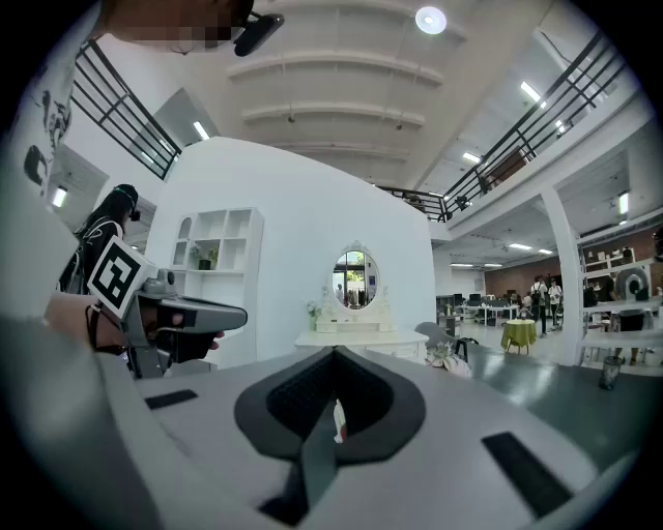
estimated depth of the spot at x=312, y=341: 1.05 m
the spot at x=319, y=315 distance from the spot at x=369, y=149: 4.16 m
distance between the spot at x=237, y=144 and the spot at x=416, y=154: 3.98 m
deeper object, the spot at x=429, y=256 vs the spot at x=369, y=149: The spot at x=369, y=149
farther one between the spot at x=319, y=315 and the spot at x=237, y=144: The spot at x=237, y=144
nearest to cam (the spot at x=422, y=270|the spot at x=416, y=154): The spot at x=422, y=270
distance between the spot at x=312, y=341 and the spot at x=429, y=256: 1.41 m
